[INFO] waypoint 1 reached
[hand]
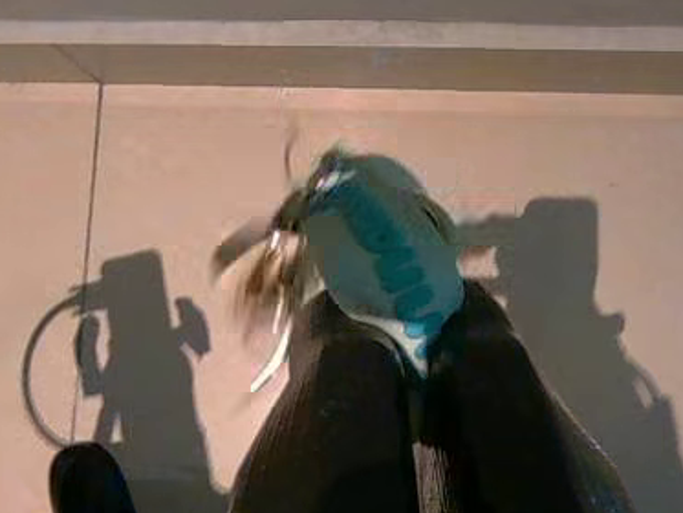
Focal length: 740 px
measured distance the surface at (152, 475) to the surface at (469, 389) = 25.0 inches
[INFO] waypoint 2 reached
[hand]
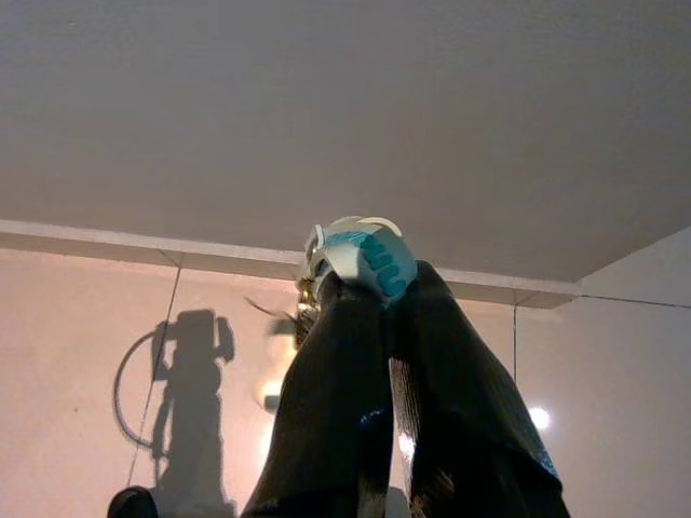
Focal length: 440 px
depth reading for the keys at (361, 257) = 3.0 inches
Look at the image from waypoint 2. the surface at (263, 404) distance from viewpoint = 26.1 inches
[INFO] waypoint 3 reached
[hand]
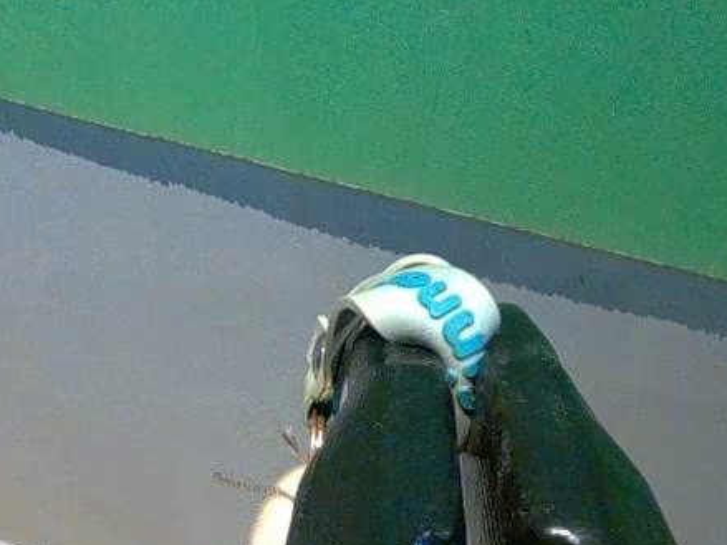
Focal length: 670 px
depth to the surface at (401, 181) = 10.5 inches
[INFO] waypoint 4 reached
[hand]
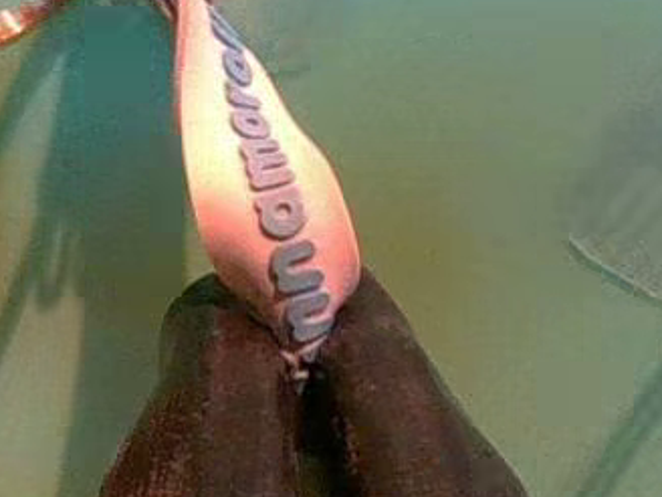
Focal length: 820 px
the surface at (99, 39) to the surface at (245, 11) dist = 0.7 inches
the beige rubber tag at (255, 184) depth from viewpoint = 3.0 inches
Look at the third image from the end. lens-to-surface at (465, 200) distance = 16.4 inches
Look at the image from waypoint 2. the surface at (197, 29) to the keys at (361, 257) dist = 9.6 inches
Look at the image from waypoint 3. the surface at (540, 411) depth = 2.7 inches
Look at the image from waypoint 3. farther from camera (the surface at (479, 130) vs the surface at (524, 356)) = the surface at (479, 130)
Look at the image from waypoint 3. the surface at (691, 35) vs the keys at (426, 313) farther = the surface at (691, 35)
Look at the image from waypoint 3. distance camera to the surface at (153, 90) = 10.8 inches
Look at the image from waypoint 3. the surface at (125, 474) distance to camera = 20.8 inches
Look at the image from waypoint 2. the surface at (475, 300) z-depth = 27.3 inches
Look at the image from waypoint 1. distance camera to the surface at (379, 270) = 3.1 inches
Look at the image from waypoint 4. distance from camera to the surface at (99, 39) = 4.0 inches
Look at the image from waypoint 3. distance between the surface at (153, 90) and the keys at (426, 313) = 9.0 inches
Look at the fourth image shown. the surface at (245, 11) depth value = 4.0 inches
